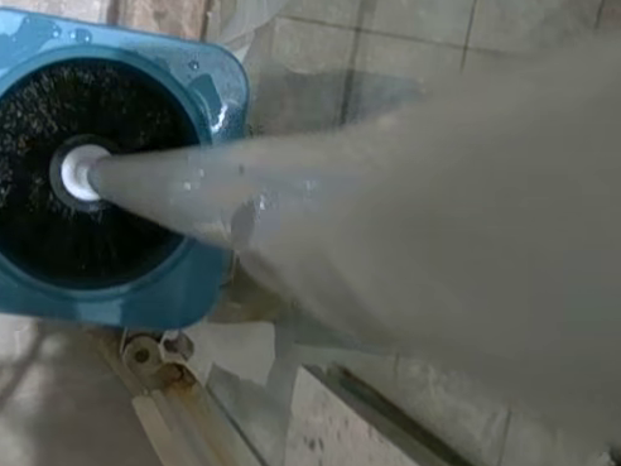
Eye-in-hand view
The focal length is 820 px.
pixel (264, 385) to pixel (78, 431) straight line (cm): 22.2
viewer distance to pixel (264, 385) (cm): 27.5
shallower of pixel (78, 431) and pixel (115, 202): pixel (115, 202)
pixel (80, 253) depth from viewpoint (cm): 27.1
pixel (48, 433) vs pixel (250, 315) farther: pixel (48, 433)
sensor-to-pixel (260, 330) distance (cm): 28.0
